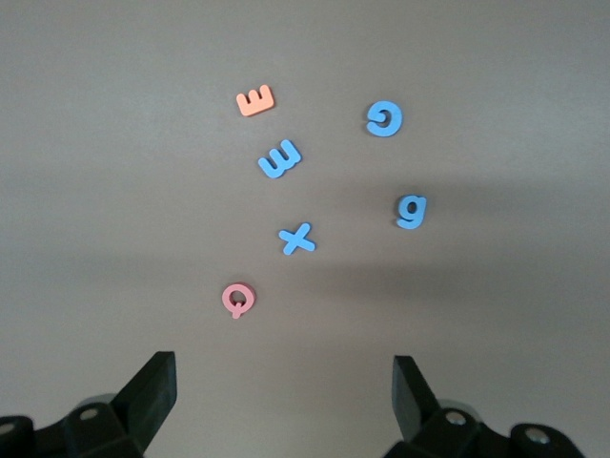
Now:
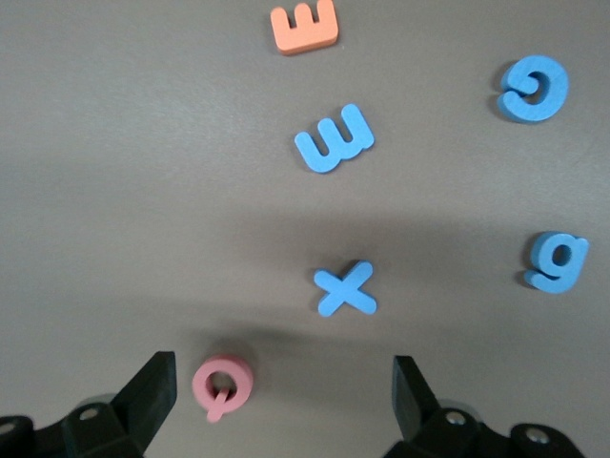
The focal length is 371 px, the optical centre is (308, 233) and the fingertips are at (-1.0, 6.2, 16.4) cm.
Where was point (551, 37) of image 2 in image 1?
[390, 89]
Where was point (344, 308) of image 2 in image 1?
[297, 249]
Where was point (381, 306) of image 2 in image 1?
[318, 246]
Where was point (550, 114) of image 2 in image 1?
[394, 131]
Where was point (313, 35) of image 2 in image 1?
[260, 105]
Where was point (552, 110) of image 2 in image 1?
[395, 129]
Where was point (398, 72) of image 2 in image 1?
[309, 119]
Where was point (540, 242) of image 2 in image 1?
[400, 202]
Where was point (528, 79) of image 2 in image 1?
[379, 114]
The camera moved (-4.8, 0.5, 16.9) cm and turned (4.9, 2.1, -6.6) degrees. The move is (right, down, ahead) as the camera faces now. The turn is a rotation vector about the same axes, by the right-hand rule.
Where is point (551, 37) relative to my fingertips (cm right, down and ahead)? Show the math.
Match in image 1: (390, 89)
Lens distortion: small
With the camera's turn undone = (390, 89) rotated by (-4.9, -2.1, 6.6) degrees = (387, 134)
Shift in x = 387 - 551 = -164 px
Pixels from centre = 387 - 308 = 79 px
Depth = (focal length * move right - pixels from centre * move ahead) / shift = (371 * (-4.8) - 79 * 16.9) / (-164) = (-1780.8 - 1335.1) / (-164) = -3115.9 / (-164) = 19.0 cm
Right of the camera ~ 12.6 cm
Down from the camera ~ -10.1 cm
Offset = (right, down, depth) - fingertips = (12.6, -10.1, 19.0) - (-1.0, 6.2, 16.4) = (13.6, -16.3, 2.6) cm
Between the fingers? no
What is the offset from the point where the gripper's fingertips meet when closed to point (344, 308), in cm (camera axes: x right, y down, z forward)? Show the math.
Match in image 1: (297, 249)
Lens distortion: small
With the camera's turn undone = (297, 249) rotated by (-4.9, -2.1, 6.6) degrees = (280, 279)
Shift in x = 280 - 344 = -64 px
Pixels from centre = 280 - 308 = -28 px
Depth = (focal length * move right - pixels from centre * move ahead) / shift = (371 * (-4.8) - (-28) * 16.9) / (-64) = (-1780.8 - (-473.2)) / (-64) = -1307.6 / (-64) = 20.4 cm
Right of the camera = (x - centre x) * depth / focal length = (344 - 308) * 20.4 / 371 = 2.0 cm
Down from the camera = (y - centre y) * depth / focal length = (308 - 233) * 20.4 / 371 = 4.1 cm
Offset = (right, down, depth) - fingertips = (2.0, 4.1, 20.4) - (-1.0, 6.2, 16.4) = (3.0, -2.1, 4.0) cm
Between the fingers? no
